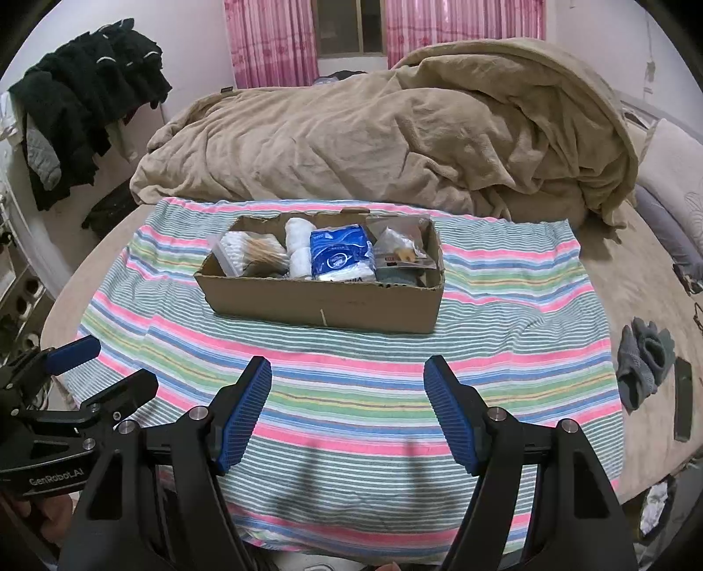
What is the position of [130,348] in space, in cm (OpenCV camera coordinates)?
(-30.4, 8.4, 28.4)

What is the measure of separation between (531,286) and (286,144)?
1.574 ft

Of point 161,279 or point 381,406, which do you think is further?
point 161,279

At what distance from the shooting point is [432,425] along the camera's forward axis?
202 mm

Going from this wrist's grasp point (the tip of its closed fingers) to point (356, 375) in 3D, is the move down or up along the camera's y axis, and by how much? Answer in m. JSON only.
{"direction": "down", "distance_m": 0.045}

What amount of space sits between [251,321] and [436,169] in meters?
0.34

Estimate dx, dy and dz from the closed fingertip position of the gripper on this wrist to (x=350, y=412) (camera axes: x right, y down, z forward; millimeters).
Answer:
(2, 72, 88)

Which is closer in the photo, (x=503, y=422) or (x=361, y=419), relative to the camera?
(x=503, y=422)

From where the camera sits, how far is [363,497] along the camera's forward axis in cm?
16.8

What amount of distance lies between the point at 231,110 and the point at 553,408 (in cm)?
90.6

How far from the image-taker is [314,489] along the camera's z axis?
17.3 centimetres

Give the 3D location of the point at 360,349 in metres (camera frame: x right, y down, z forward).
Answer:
(0.013, 0.060, 0.260)

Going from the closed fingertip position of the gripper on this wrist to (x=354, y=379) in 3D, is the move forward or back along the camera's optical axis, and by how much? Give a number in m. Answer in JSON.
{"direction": "forward", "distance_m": 0.111}

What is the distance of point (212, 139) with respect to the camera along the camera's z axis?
1.667 ft

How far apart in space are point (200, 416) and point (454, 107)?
47.7cm

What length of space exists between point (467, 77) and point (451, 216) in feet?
0.82

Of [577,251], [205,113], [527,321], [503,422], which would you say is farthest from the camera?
[205,113]

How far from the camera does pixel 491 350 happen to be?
0.24 m

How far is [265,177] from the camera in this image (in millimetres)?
470

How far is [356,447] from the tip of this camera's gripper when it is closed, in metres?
0.12

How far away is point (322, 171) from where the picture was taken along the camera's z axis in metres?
0.43

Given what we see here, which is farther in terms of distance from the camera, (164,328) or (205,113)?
(205,113)

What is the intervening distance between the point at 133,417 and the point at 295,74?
285.4 centimetres

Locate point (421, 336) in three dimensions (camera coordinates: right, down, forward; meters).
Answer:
(0.075, 0.049, 0.263)

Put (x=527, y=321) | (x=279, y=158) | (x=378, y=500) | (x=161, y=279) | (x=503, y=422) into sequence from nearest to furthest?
(x=503, y=422)
(x=378, y=500)
(x=527, y=321)
(x=161, y=279)
(x=279, y=158)

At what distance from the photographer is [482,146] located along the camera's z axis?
337 millimetres

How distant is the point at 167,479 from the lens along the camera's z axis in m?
0.17
